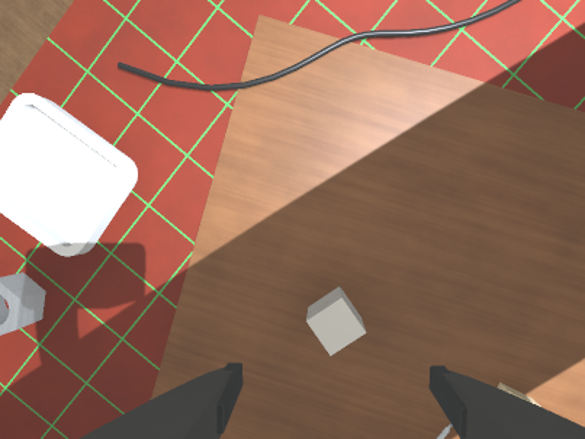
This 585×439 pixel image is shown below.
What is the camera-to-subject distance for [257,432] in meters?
0.235

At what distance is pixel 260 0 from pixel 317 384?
27.6 cm

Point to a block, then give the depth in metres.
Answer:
[336,321], 0.197 metres

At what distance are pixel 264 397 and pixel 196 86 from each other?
9.07 inches

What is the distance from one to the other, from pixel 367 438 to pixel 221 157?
0.233 metres

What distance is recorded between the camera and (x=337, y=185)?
0.220m

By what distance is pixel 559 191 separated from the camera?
205 millimetres

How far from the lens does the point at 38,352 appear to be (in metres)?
0.251

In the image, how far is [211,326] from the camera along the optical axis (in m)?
0.235

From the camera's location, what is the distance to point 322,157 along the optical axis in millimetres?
221

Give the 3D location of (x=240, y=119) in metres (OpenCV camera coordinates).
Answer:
(-0.036, -0.070, 0.225)

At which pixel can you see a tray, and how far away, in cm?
(52, 175), 24.0 cm

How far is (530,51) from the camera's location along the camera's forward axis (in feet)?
0.670

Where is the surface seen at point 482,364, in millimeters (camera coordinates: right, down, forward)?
(138, 105, 216)

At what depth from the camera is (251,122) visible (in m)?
0.225
